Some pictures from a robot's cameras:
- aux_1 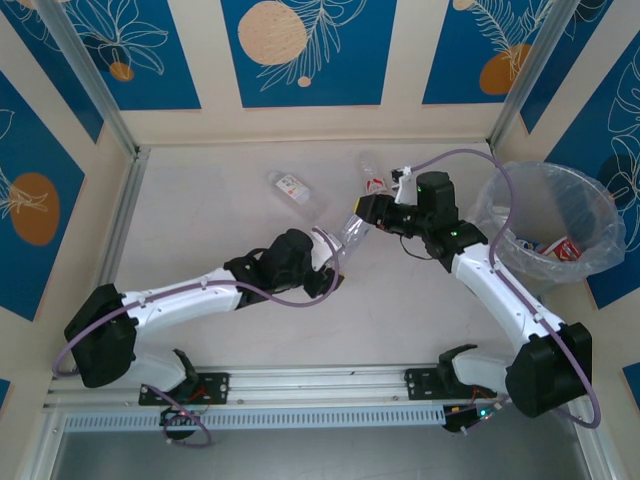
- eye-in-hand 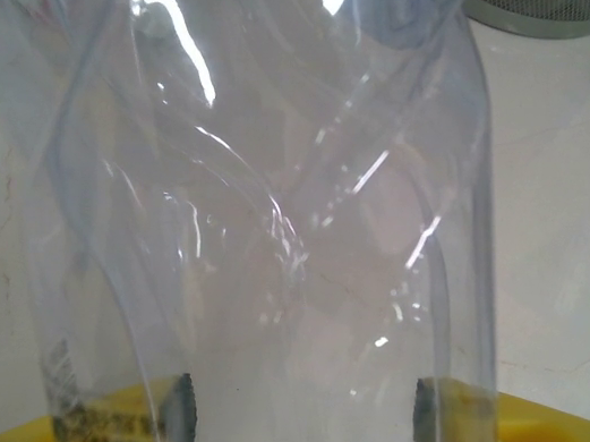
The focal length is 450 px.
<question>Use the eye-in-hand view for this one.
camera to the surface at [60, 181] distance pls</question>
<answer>27.4 centimeters</answer>
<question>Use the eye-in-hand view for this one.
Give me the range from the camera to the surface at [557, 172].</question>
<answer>30.1 centimeters</answer>
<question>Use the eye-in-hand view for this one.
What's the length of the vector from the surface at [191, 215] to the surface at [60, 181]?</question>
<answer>8.3 centimeters</answer>
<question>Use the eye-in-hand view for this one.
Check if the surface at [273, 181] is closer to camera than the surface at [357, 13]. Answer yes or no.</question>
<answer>yes</answer>
